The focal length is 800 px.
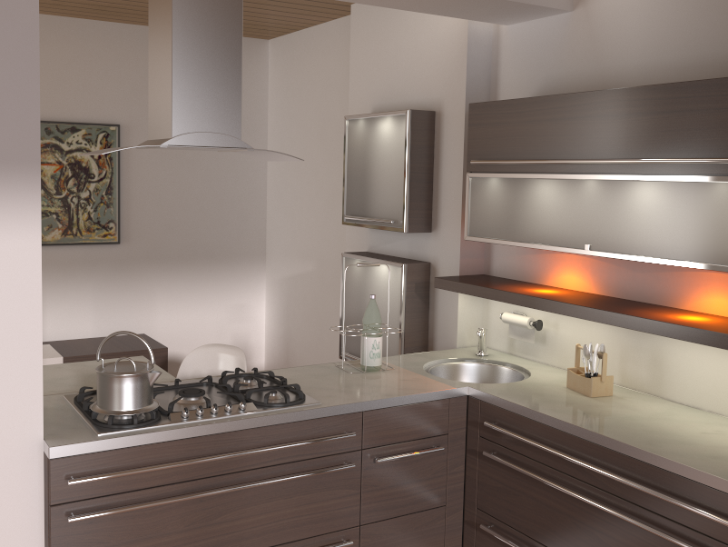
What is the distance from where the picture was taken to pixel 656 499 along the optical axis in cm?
249

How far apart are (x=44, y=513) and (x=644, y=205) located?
218 centimetres

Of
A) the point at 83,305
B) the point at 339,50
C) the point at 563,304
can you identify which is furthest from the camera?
the point at 83,305

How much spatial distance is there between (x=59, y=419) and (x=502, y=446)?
1590mm

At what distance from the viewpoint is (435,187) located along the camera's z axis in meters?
3.99

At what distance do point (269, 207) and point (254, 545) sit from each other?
11.4ft

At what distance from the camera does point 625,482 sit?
2.54m

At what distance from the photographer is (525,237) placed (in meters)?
3.26

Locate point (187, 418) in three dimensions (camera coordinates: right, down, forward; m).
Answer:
(-0.58, 0.48, 2.65)

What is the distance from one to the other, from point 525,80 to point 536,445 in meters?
1.67

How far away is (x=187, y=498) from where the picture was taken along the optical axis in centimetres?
258

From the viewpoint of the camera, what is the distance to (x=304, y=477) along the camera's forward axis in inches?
111

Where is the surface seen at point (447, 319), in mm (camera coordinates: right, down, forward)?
(408, 222, 3959)

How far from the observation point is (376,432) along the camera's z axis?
9.82 ft

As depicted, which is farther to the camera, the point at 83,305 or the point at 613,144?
the point at 83,305

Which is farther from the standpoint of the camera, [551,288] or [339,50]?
[339,50]

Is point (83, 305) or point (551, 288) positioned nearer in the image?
point (551, 288)

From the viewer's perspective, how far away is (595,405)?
300cm

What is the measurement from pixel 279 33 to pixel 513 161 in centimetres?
286

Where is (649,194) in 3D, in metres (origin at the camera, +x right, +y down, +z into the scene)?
(0.96, -0.27, 2.75)

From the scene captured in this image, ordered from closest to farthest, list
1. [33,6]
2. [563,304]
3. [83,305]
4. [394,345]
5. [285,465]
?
[33,6], [285,465], [563,304], [394,345], [83,305]

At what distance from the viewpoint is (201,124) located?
2.65 meters

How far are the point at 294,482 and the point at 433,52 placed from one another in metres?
2.22
